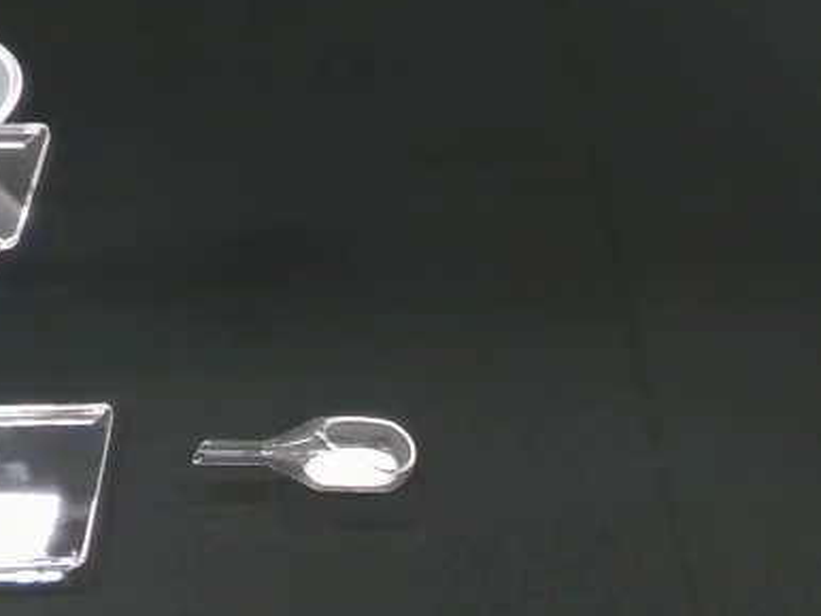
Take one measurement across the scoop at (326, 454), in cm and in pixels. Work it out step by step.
True size ~ 10.8 cm
Opposite edges: (194, 454), (415, 454)
Size in pixels = 415 - 194 = 221 px
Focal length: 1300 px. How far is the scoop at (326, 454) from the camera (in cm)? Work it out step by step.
Depth = focal length * true size / size in pixels = 1300 * 10.8 / 221 = 63.5 cm
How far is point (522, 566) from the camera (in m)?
0.587
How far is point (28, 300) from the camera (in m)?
0.713
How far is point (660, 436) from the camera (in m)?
0.647
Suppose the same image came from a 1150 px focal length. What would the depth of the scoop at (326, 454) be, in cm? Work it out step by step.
Depth = focal length * true size / size in pixels = 1150 * 10.8 / 221 = 56.2 cm
